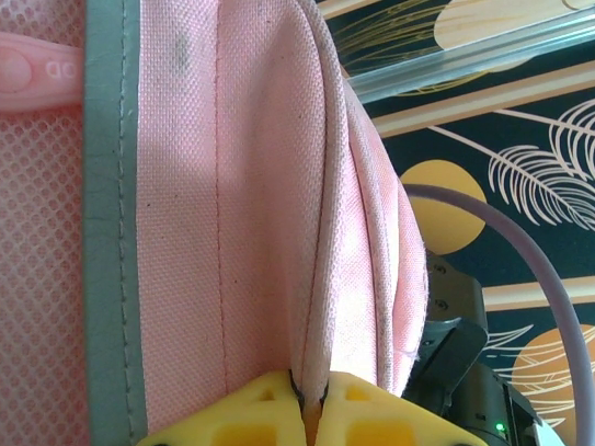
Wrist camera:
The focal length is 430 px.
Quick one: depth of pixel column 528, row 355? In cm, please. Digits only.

72.7

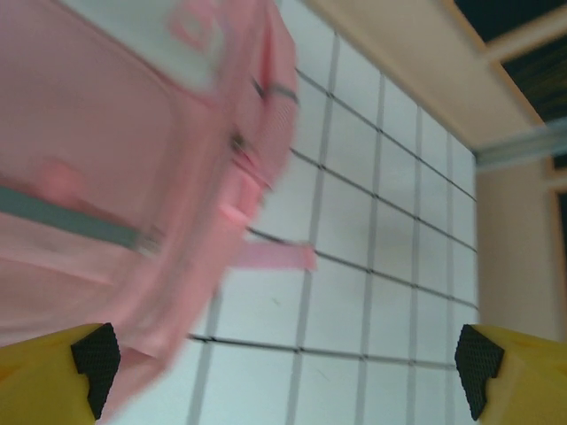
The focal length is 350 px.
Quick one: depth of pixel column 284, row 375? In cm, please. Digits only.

32.7

